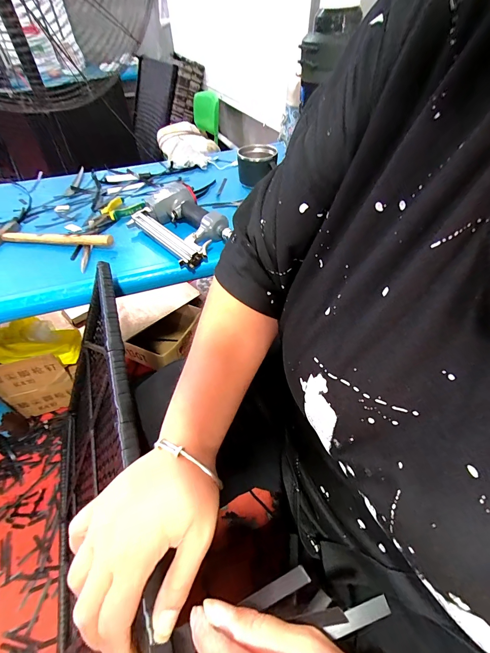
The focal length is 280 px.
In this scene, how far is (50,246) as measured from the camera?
2.001 feet

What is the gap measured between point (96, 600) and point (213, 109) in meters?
2.024

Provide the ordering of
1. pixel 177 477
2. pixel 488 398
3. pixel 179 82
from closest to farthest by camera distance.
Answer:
pixel 488 398, pixel 177 477, pixel 179 82

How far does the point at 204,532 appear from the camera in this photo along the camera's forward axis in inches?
8.09

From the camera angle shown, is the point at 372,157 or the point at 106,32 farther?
the point at 106,32

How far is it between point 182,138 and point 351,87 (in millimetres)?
1980

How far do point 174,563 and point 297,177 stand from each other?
0.972ft

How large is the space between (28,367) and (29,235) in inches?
13.62

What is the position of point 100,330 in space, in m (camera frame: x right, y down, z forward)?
(-0.278, 0.007, 0.548)

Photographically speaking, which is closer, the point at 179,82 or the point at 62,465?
the point at 62,465

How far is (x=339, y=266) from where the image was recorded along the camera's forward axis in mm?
192

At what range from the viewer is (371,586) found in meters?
0.234

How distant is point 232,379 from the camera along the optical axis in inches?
10.43

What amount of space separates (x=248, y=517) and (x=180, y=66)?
2459mm

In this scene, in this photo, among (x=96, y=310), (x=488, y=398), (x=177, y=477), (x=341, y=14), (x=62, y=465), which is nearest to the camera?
(x=488, y=398)

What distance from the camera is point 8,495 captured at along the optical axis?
2.405 feet

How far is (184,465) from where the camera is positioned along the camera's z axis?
223mm

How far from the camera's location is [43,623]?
57.8 centimetres

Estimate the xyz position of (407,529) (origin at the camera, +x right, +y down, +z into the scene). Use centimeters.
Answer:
(9.2, 11.5, 16.1)

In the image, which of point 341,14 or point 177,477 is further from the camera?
point 341,14

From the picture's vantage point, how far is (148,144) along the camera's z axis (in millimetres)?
2120

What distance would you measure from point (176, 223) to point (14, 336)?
581mm

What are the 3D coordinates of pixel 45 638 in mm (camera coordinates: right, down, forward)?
(-395, 619, 563)
